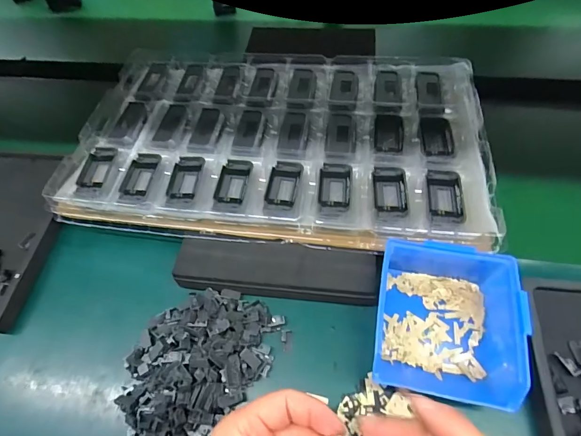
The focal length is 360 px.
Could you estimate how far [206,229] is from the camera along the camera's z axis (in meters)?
0.41

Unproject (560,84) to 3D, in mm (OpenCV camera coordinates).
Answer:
(524, -259, 705)

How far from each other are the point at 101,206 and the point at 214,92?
23.0cm

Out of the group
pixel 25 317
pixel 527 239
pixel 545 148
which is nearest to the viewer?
pixel 25 317

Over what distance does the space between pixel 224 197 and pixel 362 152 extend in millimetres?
175

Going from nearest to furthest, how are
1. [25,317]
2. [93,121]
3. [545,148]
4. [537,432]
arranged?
[537,432] → [25,317] → [93,121] → [545,148]

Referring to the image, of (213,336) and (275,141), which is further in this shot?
(275,141)

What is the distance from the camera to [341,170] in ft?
1.41

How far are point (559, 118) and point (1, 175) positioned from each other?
0.98 metres

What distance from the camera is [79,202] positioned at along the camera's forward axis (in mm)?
425

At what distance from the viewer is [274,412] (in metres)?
0.22

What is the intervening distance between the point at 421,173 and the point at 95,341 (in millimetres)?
411

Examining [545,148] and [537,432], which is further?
[545,148]

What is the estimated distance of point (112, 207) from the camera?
0.42 metres

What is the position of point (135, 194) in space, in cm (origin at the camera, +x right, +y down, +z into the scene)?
(-18.3, -2.7, 42.8)

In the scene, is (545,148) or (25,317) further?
(545,148)

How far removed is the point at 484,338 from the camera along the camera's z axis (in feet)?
1.21

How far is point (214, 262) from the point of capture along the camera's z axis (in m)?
0.41

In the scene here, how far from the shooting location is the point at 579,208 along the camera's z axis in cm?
53.3

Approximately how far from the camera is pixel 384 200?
406 millimetres

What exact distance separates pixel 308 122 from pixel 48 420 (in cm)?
43.2

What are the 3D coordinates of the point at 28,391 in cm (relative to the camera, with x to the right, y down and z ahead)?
(-26.8, 17.7, 37.2)

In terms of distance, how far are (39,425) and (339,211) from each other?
0.36 m
